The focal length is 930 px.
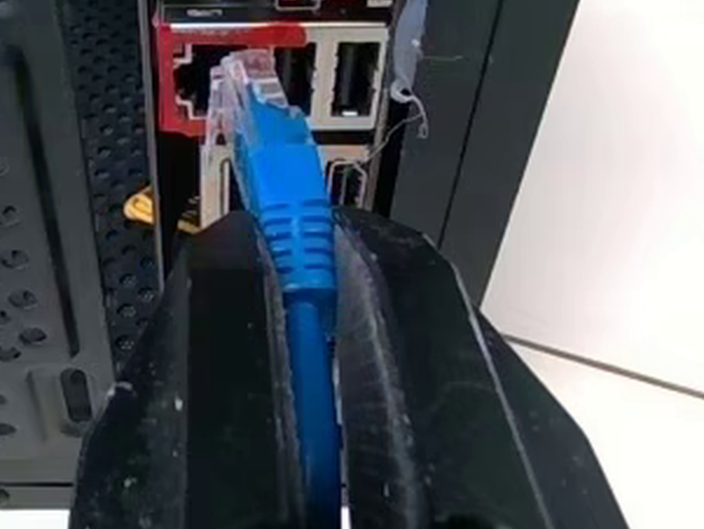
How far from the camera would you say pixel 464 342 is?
73 millimetres

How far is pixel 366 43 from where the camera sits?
13.0cm

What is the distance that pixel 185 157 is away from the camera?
0.14 meters

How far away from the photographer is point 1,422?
0.610 ft

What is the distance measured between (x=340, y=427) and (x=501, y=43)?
0.229 ft

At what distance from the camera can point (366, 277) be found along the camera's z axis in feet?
0.26

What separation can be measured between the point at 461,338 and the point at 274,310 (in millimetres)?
14

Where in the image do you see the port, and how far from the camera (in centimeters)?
(199, 85), 13.1 centimeters

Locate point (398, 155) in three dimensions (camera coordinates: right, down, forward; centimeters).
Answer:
(0.7, -1.7, 14.5)

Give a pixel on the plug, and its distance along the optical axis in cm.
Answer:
(253, 94), 11.7 cm

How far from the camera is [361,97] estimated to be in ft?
0.45

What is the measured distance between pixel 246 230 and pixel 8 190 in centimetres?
7.0

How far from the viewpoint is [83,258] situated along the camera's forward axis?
15.3 cm

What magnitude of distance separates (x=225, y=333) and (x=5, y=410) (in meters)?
0.13

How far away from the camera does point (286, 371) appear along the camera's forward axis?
0.226 ft

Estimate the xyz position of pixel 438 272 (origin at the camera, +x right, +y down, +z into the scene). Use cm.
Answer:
(0.7, 0.1, 7.9)
